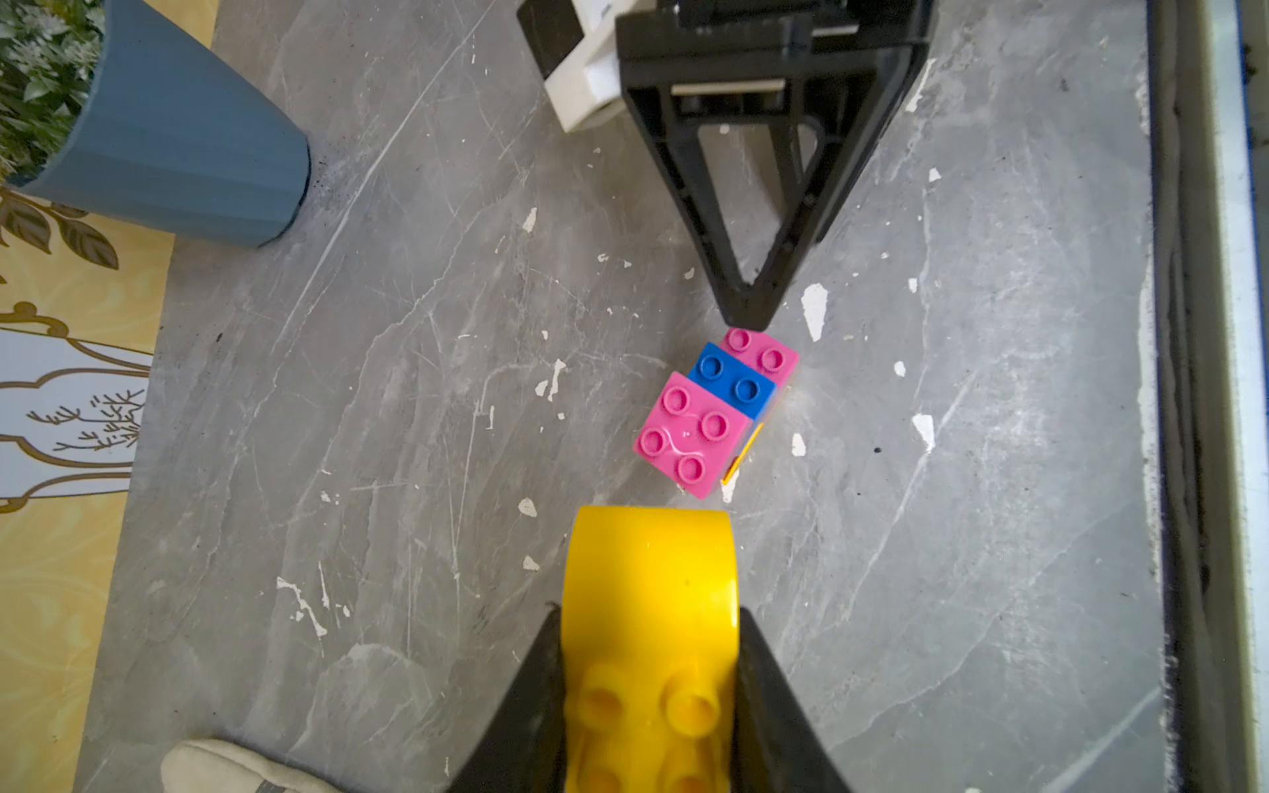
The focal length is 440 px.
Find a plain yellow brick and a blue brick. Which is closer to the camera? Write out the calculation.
Plain yellow brick: pixel (649, 564), depth: about 7.9 cm
Blue brick: pixel (731, 378), depth: about 17.2 cm
Depths: 7.9 < 17.2
Answer: plain yellow brick
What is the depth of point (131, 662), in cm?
37.0
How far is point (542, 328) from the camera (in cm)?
27.3
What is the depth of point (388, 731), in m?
0.276
